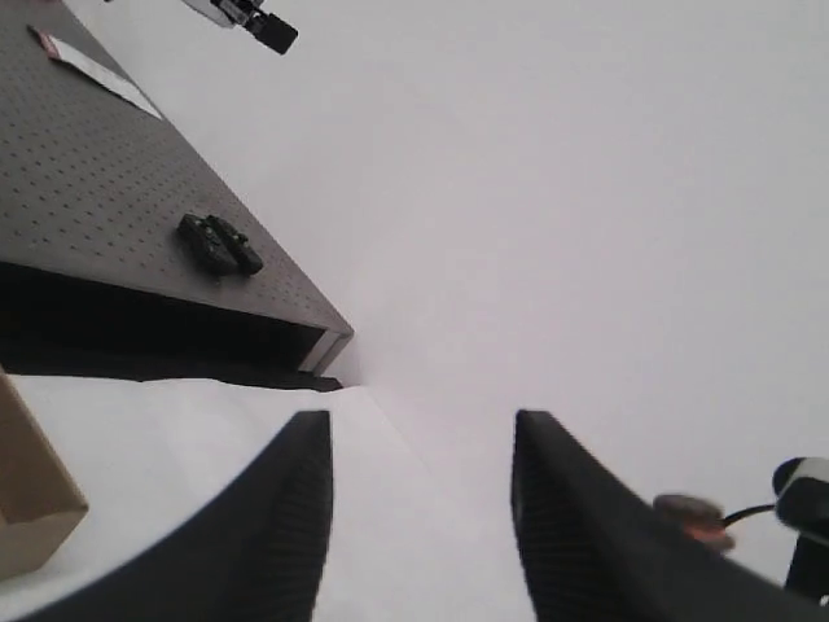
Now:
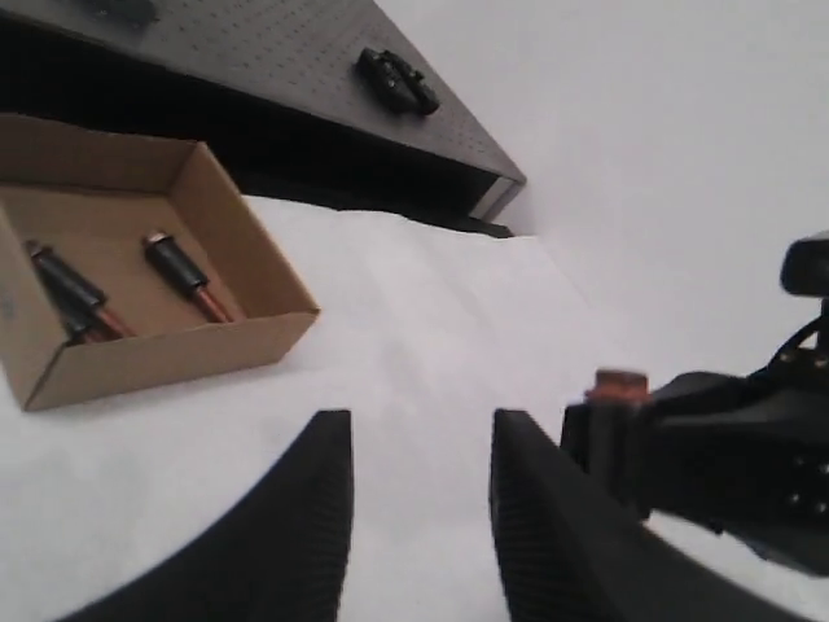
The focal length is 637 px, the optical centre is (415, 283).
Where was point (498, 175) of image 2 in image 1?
[323, 330]
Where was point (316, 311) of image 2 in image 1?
[85, 508]
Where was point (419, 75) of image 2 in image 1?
[243, 238]
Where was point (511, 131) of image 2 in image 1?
[338, 286]
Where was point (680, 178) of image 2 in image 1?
[487, 331]
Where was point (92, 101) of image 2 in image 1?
out of view
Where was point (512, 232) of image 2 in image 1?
[341, 383]
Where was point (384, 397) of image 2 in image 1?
hidden
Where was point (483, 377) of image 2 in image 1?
hidden
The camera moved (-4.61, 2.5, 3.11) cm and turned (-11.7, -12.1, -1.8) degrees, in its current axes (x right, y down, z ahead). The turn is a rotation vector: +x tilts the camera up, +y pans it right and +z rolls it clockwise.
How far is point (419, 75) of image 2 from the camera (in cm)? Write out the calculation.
In image 1: (243, 238)
Lens distortion: small
Without the rotation = (243, 238) rotated by (11.7, 12.1, 1.8) degrees = (382, 104)
Disparity in x = 382 − 419 = -37 px
Pixels from centre = 382 − 415 = -33 px
Depth = (focal length × move right − pixels from centre × move ahead) / disparity = (637 × (-4.61) − (-33) × 3.11) / (-37) = (-2936.57 − (-102.63)) / (-37) = -2833.94 / (-37) = 76.6 cm
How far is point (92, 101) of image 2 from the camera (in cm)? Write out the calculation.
In image 1: out of view, so can't triangulate
Depth ≈ 44.4 cm
